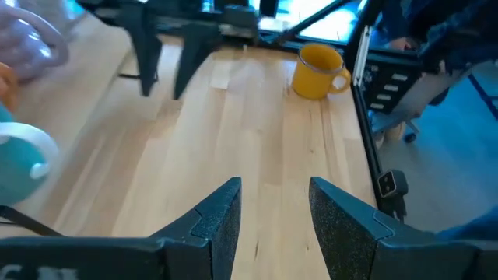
Seen from the wrist camera, the lilac mug @ (28, 34) sits off the gripper axis vertically, at 79 millimeters up.
The distance from the camera to the orange mug @ (9, 85) is 330 millimeters.
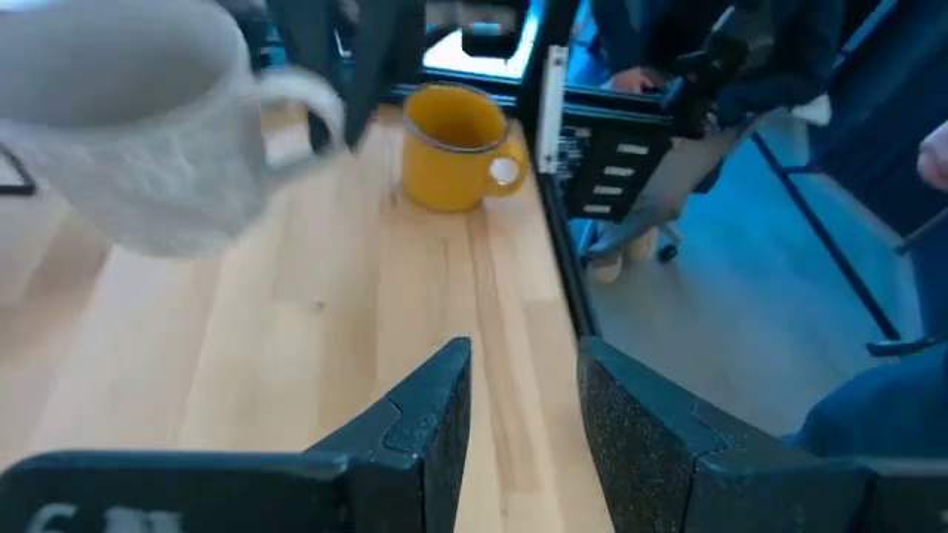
Seen from the wrist camera, the grey mug @ (134, 95) sits off the gripper axis vertically, at 57 millimeters up.
The distance from the camera to the grey mug @ (134, 95) is 196 millimeters.
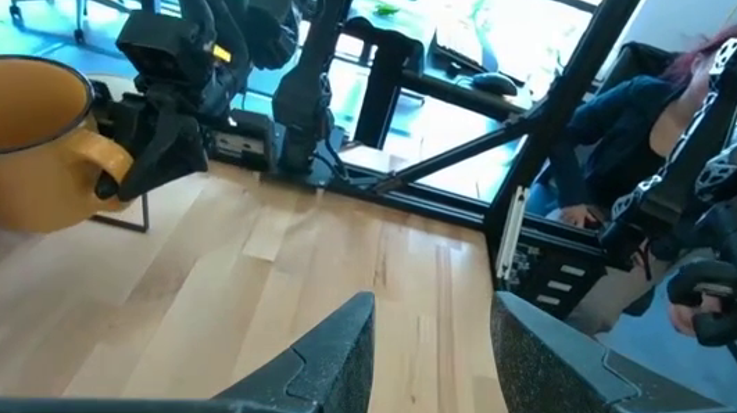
The distance from the camera to the amber mug @ (29, 155) is 299 millimeters.
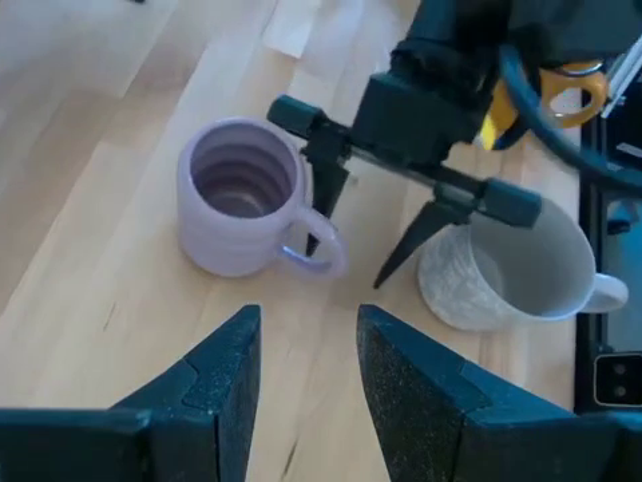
The distance from the camera to the pale mug @ (508, 276) is 393 millimeters.
